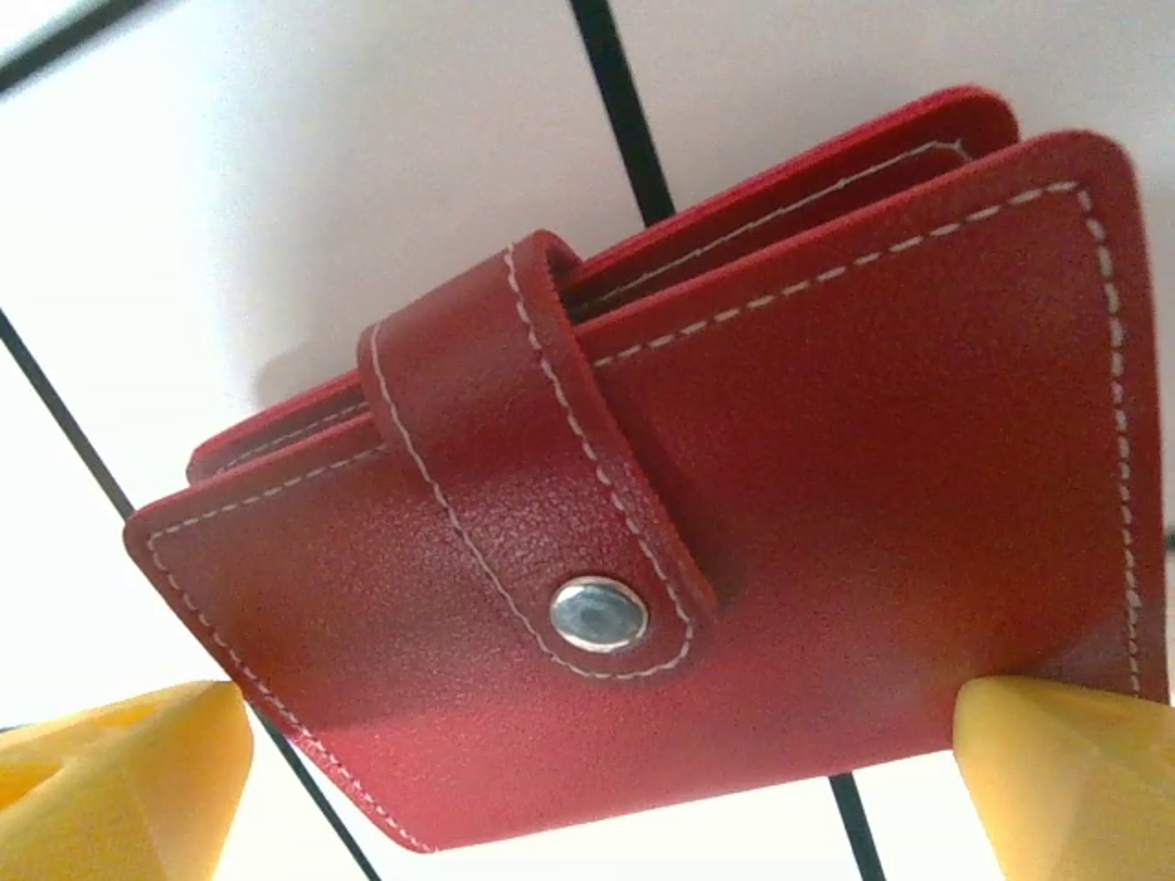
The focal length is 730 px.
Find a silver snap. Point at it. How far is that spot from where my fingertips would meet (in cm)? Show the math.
Where the fingertips would meet: pixel (603, 715), depth ≈ 9.3 cm
Silver snap: pixel (599, 613), depth ≈ 7.4 cm
Forward = object depth − fingertip depth = 7.4 − 9.3 = -1.9 cm
Right of the fingertips ≈ -0.1 cm
Down from the fingertips ≈ -1.7 cm
Distance = √(forward² + right² + down²) = √((-1.9)² + (-0.1)² + (-1.7)²) = 2.6 cm
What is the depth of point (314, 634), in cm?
8.4
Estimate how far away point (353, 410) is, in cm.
8.2
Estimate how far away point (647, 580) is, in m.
0.07
